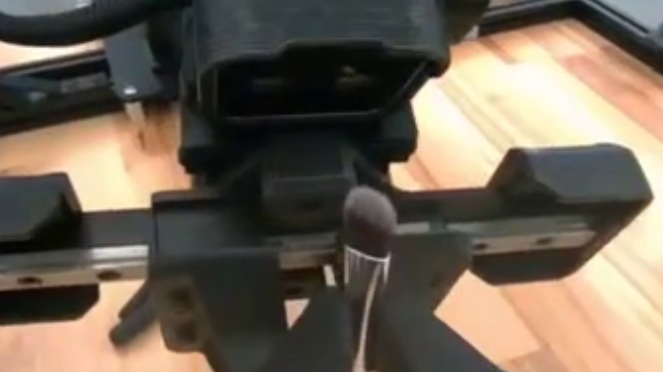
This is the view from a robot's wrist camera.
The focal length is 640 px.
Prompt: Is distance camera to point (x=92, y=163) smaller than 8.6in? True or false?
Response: False.

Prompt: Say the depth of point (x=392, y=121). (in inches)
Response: About 6.4in.

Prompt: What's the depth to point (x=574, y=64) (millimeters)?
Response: About 550mm.

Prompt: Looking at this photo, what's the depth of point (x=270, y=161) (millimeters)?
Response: About 154mm.

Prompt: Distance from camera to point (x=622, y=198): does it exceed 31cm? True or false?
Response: False.

